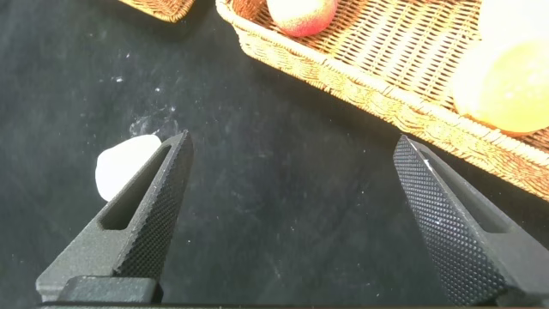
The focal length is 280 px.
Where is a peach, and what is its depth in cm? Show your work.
Position in the image: (302, 16)
Edges: (273, 18), (332, 18)
Span in pixels = 332 − 273 = 59 px
Real span ≈ 5.9 cm
Distance from the camera = focal length × real span / span in pixels = 280 × 5.9 / 59 = 28.0 cm
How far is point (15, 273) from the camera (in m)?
0.35
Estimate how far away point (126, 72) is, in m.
0.37
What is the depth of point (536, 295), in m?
0.06
